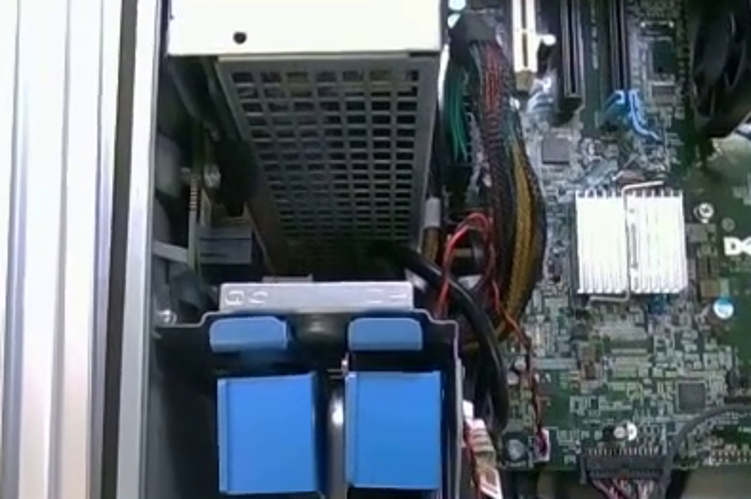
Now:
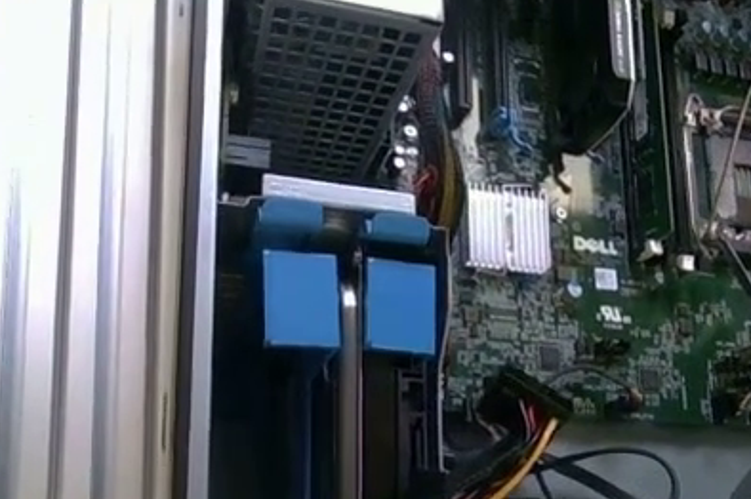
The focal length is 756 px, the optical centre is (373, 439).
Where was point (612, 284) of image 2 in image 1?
out of view
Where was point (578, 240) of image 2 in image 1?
[731, 243]
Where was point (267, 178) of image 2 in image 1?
[226, 287]
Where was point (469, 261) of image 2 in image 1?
[581, 288]
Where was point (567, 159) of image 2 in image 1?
[714, 139]
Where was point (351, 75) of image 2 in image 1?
[355, 124]
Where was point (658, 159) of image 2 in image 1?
out of view
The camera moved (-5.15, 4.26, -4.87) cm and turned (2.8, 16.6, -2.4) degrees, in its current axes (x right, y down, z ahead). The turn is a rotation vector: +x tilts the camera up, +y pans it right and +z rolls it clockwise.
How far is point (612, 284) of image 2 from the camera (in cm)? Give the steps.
Match in image 1: out of view, so can't triangulate
Estimated depth ≈ 39.6 cm
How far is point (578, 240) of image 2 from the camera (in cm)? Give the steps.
Match in image 1: (731, 243)
Lens distortion: small
Corrected for the turn = (731, 243) rotated by (-2.8, -16.6, 2.4) degrees = (493, 307)
Parallax in x = 493 - 578 = -85 px
Pixels from centre = 493 - 373 = 120 px
Depth = (focal length * move right - pixels from centre * move ahead) / parallax = (756 * (-5.15) - 120 * (-4.87)) / (-85) = (-3893.4 - (-584.4)) / (-85) = -3309 / (-85) = 38.9 cm
